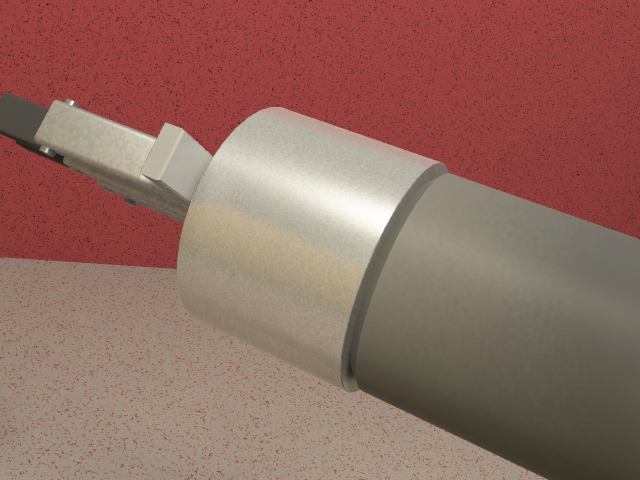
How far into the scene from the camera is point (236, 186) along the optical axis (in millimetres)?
190

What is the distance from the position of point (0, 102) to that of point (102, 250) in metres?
2.525

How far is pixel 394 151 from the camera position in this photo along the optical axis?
19.7 centimetres

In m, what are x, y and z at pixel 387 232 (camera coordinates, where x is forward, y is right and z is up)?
(0.180, 0.016, 0.002)

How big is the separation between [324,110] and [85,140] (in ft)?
8.197

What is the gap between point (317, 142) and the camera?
0.195 m

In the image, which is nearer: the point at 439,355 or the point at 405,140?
the point at 439,355

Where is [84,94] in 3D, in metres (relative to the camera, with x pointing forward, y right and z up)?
(2.415, -0.746, 0.461)

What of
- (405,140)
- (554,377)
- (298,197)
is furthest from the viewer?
(405,140)

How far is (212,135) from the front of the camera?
2599 mm

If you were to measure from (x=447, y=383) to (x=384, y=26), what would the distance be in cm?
254.1

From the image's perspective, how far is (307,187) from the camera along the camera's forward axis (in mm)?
185

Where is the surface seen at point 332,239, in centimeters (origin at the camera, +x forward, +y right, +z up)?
(17.9, 0.3, 0.0)

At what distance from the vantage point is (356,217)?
179 millimetres

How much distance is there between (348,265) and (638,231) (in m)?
3.478

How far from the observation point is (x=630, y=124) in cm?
307.6

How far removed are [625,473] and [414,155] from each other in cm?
9.0

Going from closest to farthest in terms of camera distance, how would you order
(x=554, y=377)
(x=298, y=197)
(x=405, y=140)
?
1. (x=554, y=377)
2. (x=298, y=197)
3. (x=405, y=140)

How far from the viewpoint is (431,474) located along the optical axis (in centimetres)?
210.0

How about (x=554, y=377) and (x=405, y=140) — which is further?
(x=405, y=140)

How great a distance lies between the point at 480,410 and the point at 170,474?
71.94 inches

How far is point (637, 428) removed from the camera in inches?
6.13
